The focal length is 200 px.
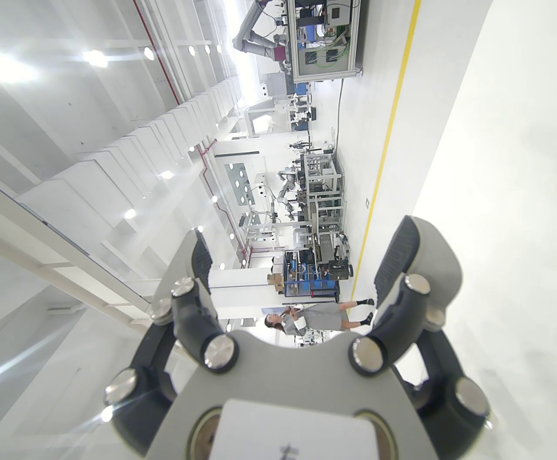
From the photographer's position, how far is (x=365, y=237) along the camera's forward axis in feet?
10.069

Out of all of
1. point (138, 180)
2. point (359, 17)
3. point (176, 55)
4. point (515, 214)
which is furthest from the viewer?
point (176, 55)

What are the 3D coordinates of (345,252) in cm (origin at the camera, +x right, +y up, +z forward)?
(115.3, -86.3, 443.7)

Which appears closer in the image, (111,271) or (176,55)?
(111,271)

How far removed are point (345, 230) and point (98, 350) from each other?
585.4 centimetres

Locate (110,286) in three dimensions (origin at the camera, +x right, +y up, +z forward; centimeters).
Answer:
(-352.5, -136.8, 369.7)

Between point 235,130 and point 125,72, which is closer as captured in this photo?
point 125,72

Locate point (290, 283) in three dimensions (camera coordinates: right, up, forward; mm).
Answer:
(-165, -2100, 5963)

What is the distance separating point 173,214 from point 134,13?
4.172 meters

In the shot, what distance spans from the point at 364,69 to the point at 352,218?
7.675ft

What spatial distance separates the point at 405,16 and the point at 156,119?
4.525m

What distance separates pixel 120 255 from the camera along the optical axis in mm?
3733

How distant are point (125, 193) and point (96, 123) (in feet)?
4.327

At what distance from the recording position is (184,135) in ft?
15.257

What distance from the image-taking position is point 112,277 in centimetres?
371.4

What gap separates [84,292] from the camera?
383.0 cm

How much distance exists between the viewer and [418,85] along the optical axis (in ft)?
4.771

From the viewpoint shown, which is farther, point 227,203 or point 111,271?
point 227,203

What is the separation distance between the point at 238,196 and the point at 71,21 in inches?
203.92

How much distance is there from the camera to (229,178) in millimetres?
7235

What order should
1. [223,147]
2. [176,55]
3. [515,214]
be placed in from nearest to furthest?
[515,214], [176,55], [223,147]

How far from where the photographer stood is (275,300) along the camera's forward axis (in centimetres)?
617.0

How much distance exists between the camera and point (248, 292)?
20.970ft
